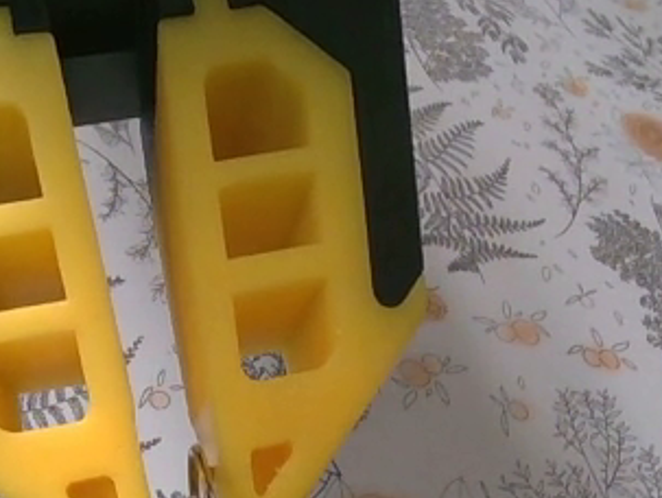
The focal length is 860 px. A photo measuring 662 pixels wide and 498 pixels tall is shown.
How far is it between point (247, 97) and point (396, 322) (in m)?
0.030

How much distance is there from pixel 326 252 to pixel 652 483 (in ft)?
0.938

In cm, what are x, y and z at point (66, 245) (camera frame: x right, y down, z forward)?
(-2.7, 0.0, 8.6)

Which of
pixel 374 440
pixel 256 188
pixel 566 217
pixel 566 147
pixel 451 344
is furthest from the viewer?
pixel 566 147

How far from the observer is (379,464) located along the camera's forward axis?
304 millimetres

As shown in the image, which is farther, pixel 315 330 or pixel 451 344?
pixel 451 344

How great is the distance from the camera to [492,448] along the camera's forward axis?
12.78 inches

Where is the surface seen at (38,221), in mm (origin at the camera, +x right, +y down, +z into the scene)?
(-30, -3, 84)

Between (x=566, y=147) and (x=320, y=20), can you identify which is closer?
(x=320, y=20)

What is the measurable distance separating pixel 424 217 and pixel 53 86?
1.077 feet

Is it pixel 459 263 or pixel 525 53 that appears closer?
pixel 459 263

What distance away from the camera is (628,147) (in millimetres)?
500

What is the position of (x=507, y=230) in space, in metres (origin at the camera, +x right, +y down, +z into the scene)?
(0.082, -0.008, 0.418)

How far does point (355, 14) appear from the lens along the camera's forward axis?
3.70 inches

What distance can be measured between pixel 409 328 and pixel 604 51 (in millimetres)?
519

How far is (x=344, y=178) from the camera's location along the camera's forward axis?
0.094 meters

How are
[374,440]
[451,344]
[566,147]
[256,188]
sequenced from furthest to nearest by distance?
[566,147]
[451,344]
[374,440]
[256,188]

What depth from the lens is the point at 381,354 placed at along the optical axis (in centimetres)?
9.6

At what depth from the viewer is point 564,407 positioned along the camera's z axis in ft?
1.148

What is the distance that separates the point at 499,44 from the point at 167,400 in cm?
34.0

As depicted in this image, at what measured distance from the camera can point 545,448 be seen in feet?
1.091

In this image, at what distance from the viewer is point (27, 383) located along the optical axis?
0.314 ft

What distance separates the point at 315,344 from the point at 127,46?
56 mm
